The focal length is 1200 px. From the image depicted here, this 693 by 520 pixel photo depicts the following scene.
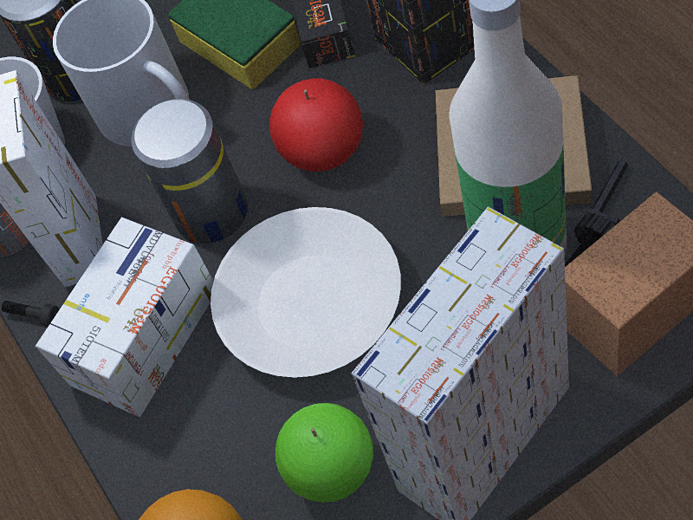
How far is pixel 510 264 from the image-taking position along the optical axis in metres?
0.725

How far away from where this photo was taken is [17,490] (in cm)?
186.6

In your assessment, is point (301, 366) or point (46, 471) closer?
point (301, 366)

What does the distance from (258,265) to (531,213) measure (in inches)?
9.83

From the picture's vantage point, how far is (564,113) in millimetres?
1001

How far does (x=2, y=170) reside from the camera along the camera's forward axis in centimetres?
88.1

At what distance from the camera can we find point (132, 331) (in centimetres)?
90.3

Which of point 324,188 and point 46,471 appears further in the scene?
point 46,471

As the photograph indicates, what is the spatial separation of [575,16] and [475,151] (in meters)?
1.443

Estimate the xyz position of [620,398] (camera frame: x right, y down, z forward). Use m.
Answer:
(0.203, 0.102, 0.887)

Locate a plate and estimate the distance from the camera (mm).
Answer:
(305, 292), 976 mm

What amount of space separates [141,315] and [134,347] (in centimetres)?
2.5

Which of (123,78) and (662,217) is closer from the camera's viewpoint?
(662,217)

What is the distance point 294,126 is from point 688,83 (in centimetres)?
123.8

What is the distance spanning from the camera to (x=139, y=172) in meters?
1.075

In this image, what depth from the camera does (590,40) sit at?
212.0 cm

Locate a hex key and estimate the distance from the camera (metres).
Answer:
[609,191], 0.970 metres

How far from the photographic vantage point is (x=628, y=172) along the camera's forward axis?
985 mm

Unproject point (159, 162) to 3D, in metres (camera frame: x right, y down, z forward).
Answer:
(-0.144, -0.075, 0.921)
